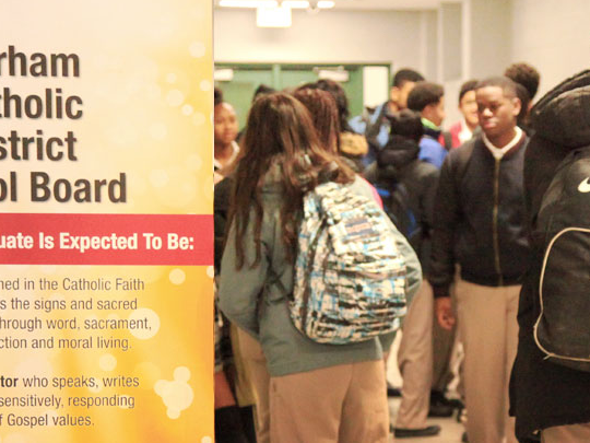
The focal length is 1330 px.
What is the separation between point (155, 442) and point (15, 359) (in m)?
0.30

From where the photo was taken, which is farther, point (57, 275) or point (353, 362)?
point (353, 362)

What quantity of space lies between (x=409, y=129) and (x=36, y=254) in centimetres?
387

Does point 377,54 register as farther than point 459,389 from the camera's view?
Yes

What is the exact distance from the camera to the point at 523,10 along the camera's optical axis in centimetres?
1271

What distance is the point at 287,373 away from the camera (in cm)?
371

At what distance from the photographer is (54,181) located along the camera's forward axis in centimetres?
250

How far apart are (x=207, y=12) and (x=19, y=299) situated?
0.63 m

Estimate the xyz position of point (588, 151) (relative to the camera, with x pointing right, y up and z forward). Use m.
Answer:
(0.63, 0.15, 2.84)

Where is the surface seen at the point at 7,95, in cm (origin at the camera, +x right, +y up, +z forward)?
(-52, 23, 250)

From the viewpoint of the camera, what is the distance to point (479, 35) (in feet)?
44.1

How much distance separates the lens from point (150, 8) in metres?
2.47

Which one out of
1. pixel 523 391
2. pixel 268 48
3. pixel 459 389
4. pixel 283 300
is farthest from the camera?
pixel 268 48

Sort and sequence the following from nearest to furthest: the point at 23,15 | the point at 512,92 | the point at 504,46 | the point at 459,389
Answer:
1. the point at 23,15
2. the point at 512,92
3. the point at 459,389
4. the point at 504,46

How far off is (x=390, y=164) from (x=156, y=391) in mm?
3840

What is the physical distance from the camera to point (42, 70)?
8.18 feet

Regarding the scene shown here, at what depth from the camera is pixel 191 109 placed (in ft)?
8.13

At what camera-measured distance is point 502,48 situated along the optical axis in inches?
530

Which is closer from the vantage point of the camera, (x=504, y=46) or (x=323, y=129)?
(x=323, y=129)

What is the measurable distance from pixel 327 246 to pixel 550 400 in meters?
0.93

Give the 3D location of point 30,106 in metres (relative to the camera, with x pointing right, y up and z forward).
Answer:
(-0.48, 0.21, 2.51)

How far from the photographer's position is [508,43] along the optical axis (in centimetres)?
1346

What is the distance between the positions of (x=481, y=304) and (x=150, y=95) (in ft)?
9.76
